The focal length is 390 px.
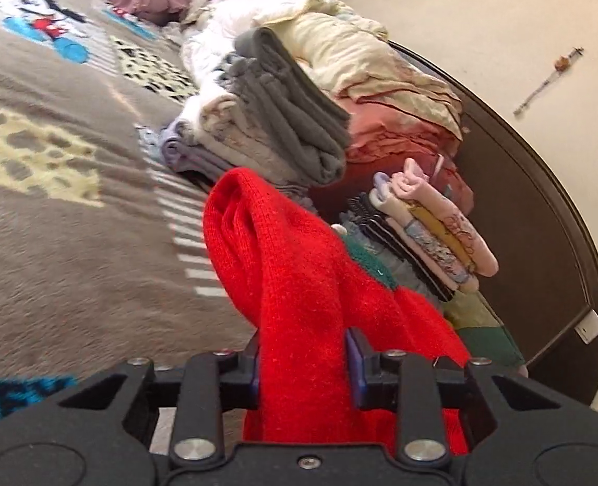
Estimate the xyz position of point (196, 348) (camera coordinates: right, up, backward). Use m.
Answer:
(-0.088, -0.090, -0.316)

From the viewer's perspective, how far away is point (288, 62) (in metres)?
0.532

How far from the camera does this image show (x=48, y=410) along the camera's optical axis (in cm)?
6.2

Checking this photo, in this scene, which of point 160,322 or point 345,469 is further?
point 160,322

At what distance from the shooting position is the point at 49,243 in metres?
0.274

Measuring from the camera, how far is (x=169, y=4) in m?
1.154

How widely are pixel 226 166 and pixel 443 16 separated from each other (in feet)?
4.383

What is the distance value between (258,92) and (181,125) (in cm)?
12.1

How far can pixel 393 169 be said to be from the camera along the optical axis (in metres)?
0.805

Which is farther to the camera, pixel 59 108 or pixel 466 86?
pixel 466 86

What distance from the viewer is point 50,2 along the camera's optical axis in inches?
24.89

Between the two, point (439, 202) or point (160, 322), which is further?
point (439, 202)

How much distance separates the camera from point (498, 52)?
3.958 ft

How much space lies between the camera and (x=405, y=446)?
60 millimetres

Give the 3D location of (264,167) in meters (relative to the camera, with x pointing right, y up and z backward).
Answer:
(-0.054, 0.117, -0.596)

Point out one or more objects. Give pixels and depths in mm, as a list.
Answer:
- dark headboard (542, 233): 994 mm
- brown cartoon-print blanket (21, 222): 262 mm
- red knitted garment (292, 285): 131 mm

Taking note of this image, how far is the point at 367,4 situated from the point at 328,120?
4.433ft

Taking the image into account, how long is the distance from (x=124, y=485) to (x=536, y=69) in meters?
1.543
